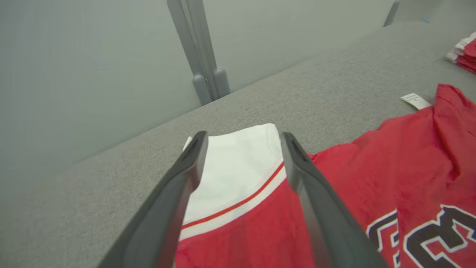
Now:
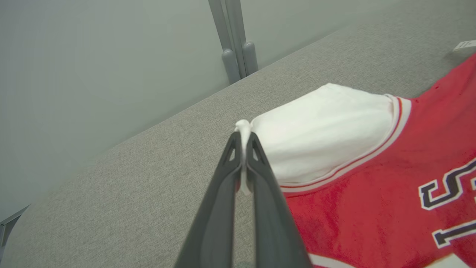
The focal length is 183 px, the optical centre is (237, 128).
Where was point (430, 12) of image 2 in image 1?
[382, 51]
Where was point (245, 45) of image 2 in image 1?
[216, 71]
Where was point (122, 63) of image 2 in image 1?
[85, 84]
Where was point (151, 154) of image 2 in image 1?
[84, 187]
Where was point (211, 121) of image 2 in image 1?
[152, 154]
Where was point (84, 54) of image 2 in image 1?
[44, 74]
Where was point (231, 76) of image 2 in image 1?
[202, 100]
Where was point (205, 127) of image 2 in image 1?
[144, 160]
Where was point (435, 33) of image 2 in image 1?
[383, 72]
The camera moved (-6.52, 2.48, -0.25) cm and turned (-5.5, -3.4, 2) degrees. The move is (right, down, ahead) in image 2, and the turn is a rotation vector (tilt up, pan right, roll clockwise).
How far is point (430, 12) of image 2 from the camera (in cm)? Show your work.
In image 1: (382, 51)
Lens distortion: too large to triangulate
Depth by eye ≈ 32.1 cm
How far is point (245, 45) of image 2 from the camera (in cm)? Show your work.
In image 1: (216, 71)
Lens distortion: small
Corrected for the turn = (216, 71) rotated by (5.5, 3.4, -2) degrees = (224, 52)
Parallax in x = 224 - 245 = -21 px
Pixels from centre = 224 - 237 = -13 px
Depth = (focal length · move right - pixels from centre · move ahead) / parallax = (183 · (-6.52) - (-13) · (-0.25)) / (-21) = (-1193.16 - 3.25) / (-21) = -1196.41 / (-21) = 57.0 cm
